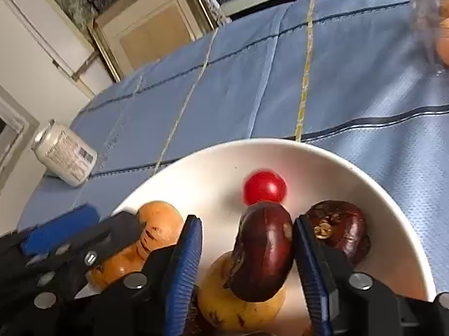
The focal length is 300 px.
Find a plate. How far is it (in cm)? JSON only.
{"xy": [386, 202], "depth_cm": 12.9}
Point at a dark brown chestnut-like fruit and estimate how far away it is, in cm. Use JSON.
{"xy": [262, 258], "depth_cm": 10.5}
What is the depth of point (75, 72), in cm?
132.2
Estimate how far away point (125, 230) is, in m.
0.145
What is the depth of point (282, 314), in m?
0.148
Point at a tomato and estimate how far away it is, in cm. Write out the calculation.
Location: (264, 187)
Endpoints: (242, 189), (287, 184)
Size in pixels = √((287 - 242)² + (189 - 184)²) = 45 px
Physical size ≈ 2.7 cm
Distance = focal length · physical size / size in pixels = 300 · 2.7 / 45 = 18.0 cm
